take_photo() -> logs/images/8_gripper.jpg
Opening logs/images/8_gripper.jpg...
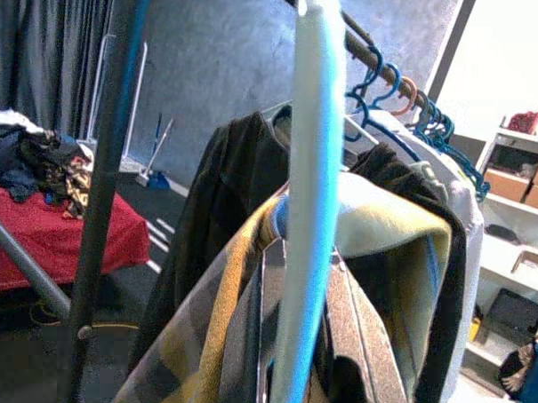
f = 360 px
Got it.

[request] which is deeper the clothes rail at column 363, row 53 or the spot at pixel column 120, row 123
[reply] the clothes rail at column 363, row 53
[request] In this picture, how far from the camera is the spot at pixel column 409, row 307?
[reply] ~5.1 inches
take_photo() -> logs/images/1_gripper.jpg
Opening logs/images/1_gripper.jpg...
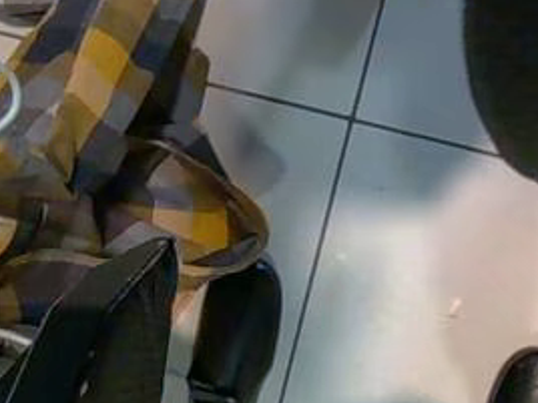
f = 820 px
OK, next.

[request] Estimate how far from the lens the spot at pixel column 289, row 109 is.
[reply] ~27.3 inches
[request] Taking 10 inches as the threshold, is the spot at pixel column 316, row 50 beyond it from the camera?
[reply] yes
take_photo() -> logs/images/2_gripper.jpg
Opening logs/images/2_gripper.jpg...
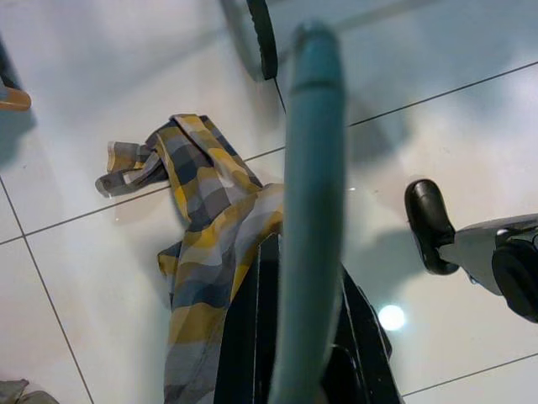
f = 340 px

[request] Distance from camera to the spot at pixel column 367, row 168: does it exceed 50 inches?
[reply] no
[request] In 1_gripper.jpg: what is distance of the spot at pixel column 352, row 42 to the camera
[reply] ~26.7 inches
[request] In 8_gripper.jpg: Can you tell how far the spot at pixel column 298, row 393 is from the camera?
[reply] ~2.3 inches
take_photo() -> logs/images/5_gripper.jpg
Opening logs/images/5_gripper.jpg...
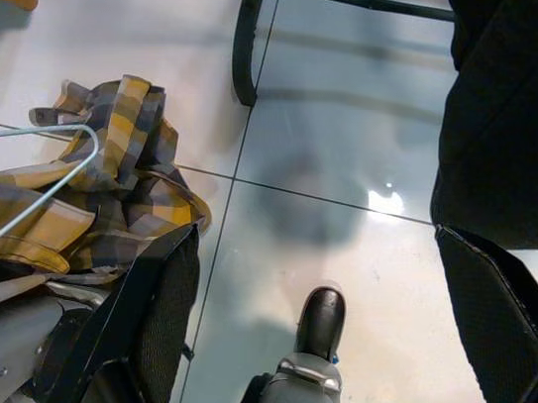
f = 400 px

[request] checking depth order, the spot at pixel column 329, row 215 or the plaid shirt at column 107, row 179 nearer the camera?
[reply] the plaid shirt at column 107, row 179
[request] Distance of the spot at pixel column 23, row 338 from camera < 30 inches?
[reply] yes
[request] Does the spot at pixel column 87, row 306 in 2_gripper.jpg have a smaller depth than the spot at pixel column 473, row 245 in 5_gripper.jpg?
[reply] no
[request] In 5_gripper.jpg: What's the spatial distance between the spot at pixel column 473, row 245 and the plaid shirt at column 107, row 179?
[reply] ~19.1 inches
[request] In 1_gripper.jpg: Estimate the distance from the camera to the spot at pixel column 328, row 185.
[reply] ~27.0 inches
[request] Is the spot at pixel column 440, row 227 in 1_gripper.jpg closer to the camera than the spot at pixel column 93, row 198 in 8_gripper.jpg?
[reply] no
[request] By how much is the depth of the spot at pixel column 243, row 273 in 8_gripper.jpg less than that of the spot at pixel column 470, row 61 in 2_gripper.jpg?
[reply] 21.6 inches
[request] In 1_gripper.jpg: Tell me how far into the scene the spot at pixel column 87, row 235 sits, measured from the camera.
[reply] ~23.6 inches
